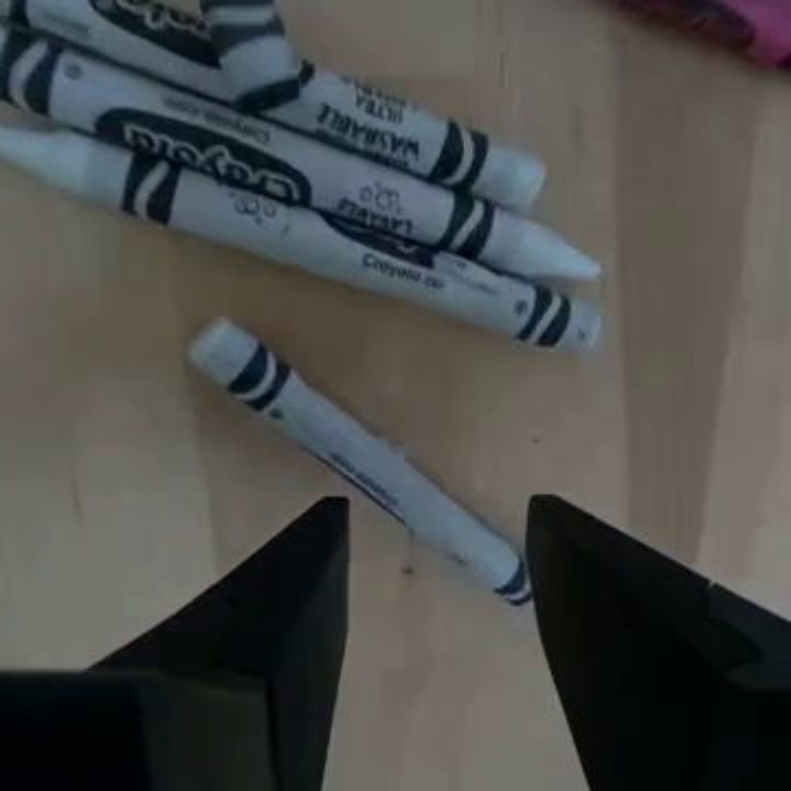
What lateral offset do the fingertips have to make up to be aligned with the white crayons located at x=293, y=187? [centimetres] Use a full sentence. Relative to the jaws, the side-to-side position of the white crayons located at x=293, y=187 is 2.2 centimetres left.
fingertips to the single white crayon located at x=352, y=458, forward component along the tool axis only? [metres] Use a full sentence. Depth-wise, along the approach, the single white crayon located at x=352, y=458 lies in front of the fingers by 0.009 metres.
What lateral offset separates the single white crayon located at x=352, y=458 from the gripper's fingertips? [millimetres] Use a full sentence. The side-to-side move that centers the gripper on the single white crayon located at x=352, y=458 is 14 millimetres left.
